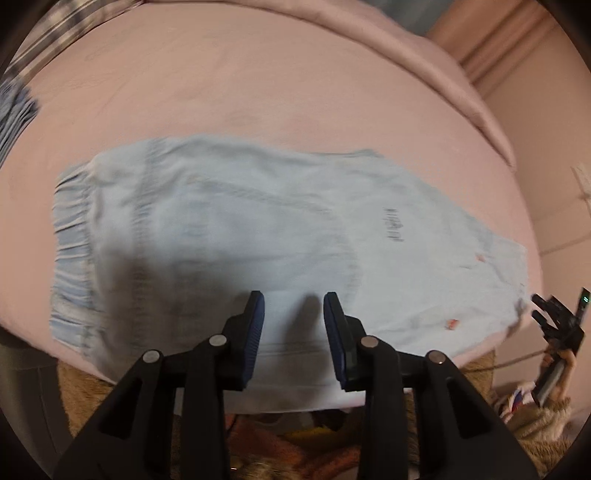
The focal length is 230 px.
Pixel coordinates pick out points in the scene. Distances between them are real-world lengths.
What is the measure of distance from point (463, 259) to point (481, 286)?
0.207 ft

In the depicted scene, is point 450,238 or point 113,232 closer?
point 113,232

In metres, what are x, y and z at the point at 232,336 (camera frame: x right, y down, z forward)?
(-0.022, 0.033, 0.074)

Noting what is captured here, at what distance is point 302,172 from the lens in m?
0.17

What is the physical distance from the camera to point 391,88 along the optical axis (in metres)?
0.35

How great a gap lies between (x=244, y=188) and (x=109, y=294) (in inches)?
4.54

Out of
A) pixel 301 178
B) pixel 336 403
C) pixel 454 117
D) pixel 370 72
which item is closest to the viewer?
pixel 336 403

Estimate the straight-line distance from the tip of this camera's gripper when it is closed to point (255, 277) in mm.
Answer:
28

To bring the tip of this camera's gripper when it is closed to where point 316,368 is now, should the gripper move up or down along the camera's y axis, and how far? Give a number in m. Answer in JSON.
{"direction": "down", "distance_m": 0.044}

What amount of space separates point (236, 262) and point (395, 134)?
28.4 cm

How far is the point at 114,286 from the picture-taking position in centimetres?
10.5

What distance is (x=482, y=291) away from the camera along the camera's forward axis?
0.24 metres

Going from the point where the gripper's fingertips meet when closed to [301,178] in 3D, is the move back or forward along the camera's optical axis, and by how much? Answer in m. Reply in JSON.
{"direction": "forward", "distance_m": 0.040}

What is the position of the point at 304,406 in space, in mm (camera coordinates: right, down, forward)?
(5, 103, 116)

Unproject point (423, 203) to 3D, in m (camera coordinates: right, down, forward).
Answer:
(0.152, -0.047, 0.237)

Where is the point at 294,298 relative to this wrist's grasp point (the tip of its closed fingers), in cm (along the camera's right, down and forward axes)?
(0.0, 0.0, 0.7)

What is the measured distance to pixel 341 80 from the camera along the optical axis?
289mm

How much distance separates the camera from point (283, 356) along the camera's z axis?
0.12 m

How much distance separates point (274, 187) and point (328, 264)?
6.6 cm

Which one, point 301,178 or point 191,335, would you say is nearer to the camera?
point 191,335

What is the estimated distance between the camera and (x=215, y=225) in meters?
0.13

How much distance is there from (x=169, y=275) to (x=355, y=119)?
0.885 ft

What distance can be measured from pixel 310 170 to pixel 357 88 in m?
0.24

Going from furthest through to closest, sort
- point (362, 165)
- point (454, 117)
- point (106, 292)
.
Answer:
1. point (454, 117)
2. point (362, 165)
3. point (106, 292)

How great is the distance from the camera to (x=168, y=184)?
0.13m

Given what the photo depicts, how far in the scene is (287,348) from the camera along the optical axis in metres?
0.13

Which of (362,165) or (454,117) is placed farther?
(454,117)
